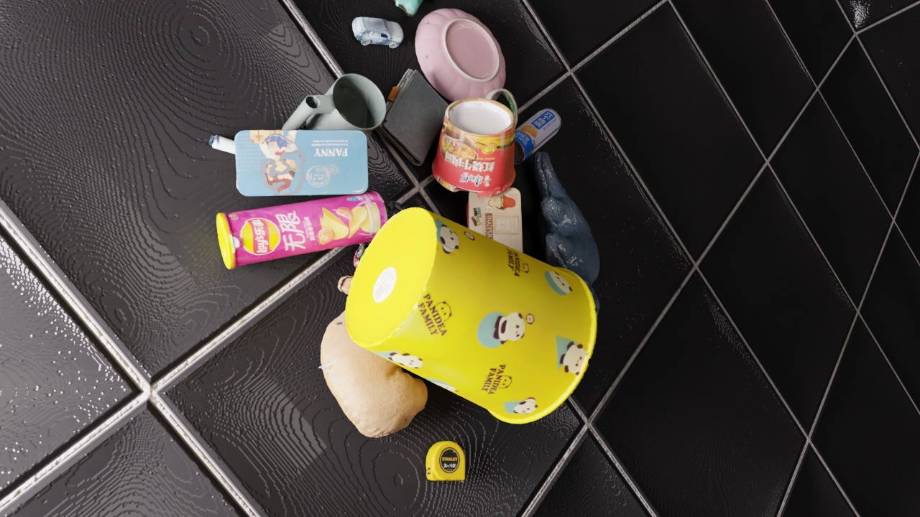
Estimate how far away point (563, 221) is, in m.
1.081
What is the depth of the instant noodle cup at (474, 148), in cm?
104.4
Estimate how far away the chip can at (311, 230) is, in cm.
86.8
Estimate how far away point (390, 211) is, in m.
0.948
